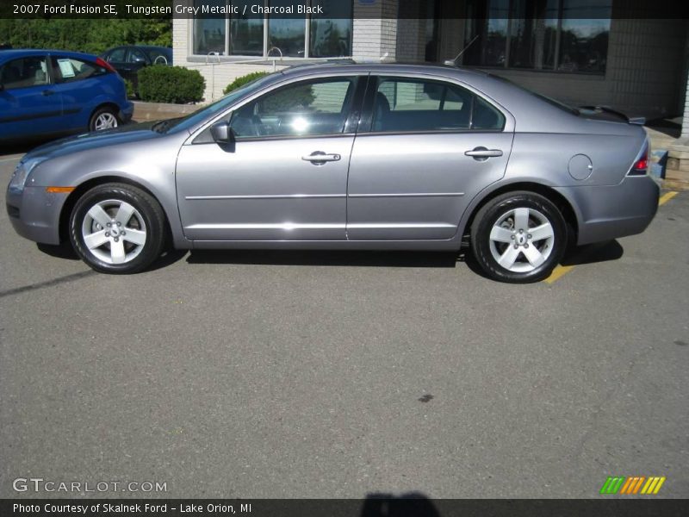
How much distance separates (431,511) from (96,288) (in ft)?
11.8

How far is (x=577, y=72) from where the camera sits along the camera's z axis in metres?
16.0

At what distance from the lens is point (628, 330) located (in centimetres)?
531

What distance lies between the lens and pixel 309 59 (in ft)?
55.3

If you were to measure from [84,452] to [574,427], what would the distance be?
7.79ft

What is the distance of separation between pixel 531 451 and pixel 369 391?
0.97m

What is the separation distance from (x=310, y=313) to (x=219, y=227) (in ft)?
3.66

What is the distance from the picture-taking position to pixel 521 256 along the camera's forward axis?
6.14 m

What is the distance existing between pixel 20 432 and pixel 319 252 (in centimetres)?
356

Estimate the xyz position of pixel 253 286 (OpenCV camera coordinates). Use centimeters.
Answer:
(-69, 21, 607)

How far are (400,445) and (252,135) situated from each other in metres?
3.10

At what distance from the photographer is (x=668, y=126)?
43.9ft

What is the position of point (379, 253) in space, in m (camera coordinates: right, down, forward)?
(0.31, -0.04, 7.00)

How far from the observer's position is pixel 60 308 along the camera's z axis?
18.3 ft

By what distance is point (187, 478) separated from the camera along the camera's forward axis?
3.51 meters

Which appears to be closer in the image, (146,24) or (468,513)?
(468,513)

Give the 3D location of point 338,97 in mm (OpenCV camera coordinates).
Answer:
(-51, -1259, 6234)

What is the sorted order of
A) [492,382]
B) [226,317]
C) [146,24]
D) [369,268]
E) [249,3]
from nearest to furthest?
[492,382]
[226,317]
[369,268]
[249,3]
[146,24]

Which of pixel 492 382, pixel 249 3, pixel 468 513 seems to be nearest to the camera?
pixel 468 513

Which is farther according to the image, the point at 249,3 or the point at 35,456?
the point at 249,3

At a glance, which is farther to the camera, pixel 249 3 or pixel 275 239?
pixel 249 3

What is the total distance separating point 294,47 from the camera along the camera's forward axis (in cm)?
1708

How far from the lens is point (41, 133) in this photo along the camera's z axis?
38.9 ft
